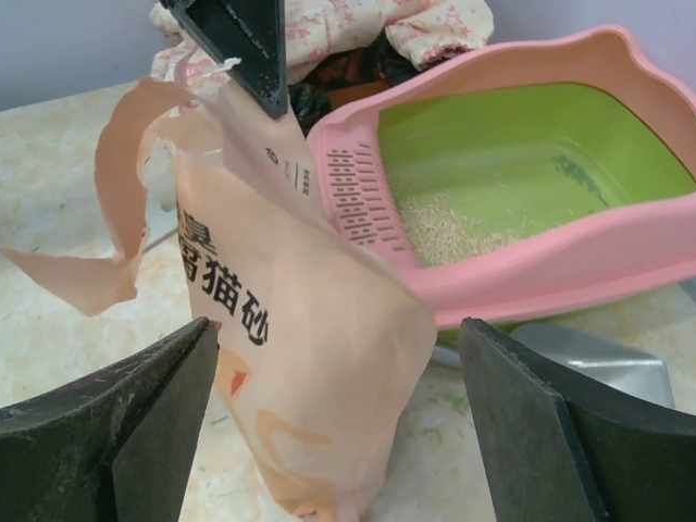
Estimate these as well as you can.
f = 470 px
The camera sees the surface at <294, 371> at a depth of 20 cm.
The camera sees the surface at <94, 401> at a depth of 8 cm.
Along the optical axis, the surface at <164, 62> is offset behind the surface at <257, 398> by 37 cm.
